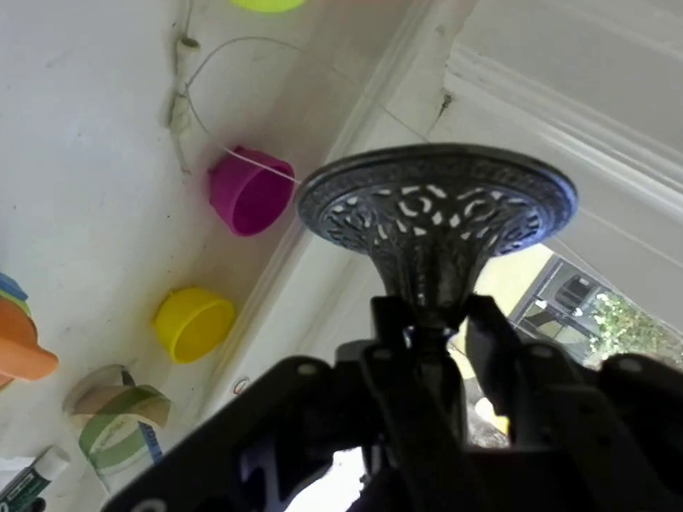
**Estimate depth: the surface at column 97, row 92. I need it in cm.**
26.1 centimetres, roughly.

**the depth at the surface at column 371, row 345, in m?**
0.132 metres or so.

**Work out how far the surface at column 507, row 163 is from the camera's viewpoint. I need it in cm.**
13.9 centimetres from the camera.

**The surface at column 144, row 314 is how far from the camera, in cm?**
Looks like 40.3 centimetres.

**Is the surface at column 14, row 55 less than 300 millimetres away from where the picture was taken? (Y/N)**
Y

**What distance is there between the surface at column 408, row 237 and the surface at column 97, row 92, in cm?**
Straight line: 19.2 centimetres.

